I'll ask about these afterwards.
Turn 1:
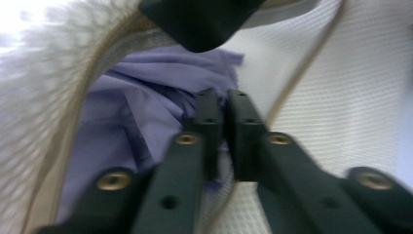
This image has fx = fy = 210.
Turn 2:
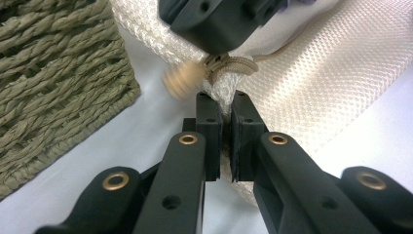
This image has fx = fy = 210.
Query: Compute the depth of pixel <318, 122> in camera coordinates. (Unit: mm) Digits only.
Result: 113
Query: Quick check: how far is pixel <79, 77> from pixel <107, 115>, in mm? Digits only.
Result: 30
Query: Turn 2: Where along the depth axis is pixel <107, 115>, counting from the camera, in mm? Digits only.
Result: 116
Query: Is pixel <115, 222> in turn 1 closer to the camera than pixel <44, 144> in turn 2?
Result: Yes
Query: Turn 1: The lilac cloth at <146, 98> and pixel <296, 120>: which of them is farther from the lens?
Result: pixel <296, 120>
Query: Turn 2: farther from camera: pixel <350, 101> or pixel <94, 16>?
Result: pixel <350, 101>
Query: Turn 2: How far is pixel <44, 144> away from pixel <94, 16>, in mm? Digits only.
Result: 63
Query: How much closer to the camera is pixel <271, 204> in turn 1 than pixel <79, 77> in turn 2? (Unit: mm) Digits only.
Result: 27
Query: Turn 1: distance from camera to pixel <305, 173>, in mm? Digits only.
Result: 56
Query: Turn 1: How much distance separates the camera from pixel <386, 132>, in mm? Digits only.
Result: 163
